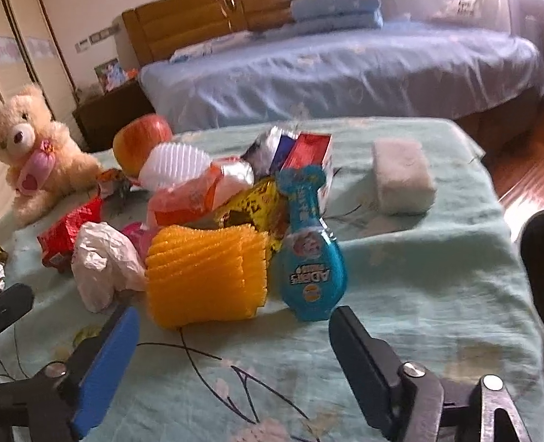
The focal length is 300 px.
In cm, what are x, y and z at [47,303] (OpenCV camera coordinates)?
(-22.0, 8.3, 23.3)

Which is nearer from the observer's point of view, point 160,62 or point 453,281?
point 453,281

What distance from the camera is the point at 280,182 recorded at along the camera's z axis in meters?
0.222

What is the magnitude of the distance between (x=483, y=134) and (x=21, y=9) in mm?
2484

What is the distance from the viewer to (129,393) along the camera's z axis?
15.4 cm

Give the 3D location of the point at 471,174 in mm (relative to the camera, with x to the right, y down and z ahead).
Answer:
(201, -46, 254)

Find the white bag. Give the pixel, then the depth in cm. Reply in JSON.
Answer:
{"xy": [104, 266], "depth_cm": 19.5}

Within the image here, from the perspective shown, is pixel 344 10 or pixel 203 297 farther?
pixel 344 10

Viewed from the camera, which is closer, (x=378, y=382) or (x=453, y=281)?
(x=378, y=382)

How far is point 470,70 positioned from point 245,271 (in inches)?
38.27

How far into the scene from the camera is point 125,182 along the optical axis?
0.340 m

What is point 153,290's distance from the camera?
0.174 metres

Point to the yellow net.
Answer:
[206,274]

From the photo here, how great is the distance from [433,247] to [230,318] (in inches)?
5.75

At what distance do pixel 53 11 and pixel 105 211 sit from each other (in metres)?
2.467

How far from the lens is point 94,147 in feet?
6.236

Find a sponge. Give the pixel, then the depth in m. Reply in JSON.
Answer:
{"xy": [400, 174], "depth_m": 0.233}

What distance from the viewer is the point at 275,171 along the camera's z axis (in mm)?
286

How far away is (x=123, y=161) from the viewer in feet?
1.255

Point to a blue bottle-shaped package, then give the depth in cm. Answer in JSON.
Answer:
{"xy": [309, 268], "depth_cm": 18.5}

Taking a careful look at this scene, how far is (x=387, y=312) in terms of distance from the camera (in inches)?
6.78
